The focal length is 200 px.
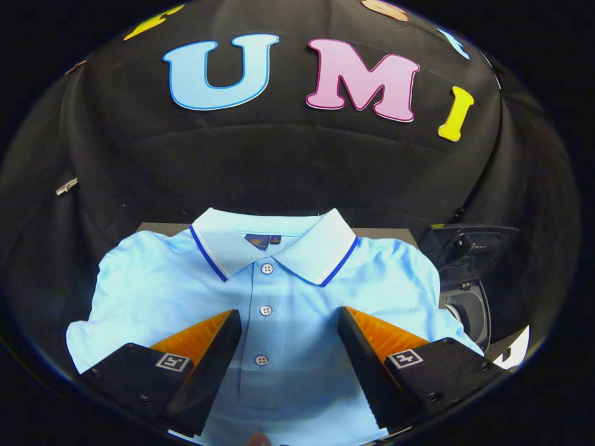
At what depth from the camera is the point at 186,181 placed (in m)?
0.616

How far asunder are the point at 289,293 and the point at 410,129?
2.351ft

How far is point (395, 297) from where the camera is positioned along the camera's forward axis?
0.156 metres

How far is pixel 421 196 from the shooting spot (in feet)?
2.518

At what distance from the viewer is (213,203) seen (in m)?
0.695

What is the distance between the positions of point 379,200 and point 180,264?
75.9cm

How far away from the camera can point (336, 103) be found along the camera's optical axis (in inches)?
19.45

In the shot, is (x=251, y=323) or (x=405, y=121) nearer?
(x=251, y=323)

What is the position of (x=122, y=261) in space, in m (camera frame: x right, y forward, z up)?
(-0.190, 0.156, -0.045)

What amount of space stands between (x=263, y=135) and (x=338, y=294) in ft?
1.813

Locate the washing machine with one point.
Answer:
(467, 291)

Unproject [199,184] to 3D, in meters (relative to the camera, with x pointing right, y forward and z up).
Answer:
(-0.334, 0.634, 0.154)

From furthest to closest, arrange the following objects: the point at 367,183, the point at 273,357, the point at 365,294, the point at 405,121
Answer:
the point at 367,183
the point at 405,121
the point at 365,294
the point at 273,357

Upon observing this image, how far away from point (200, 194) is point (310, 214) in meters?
0.422

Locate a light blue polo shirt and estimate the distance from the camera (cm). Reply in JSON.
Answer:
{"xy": [285, 291], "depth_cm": 16.1}

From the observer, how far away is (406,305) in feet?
0.487

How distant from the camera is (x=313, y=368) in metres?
0.108

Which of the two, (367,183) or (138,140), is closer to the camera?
(138,140)

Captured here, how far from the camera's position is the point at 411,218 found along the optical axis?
0.860 m
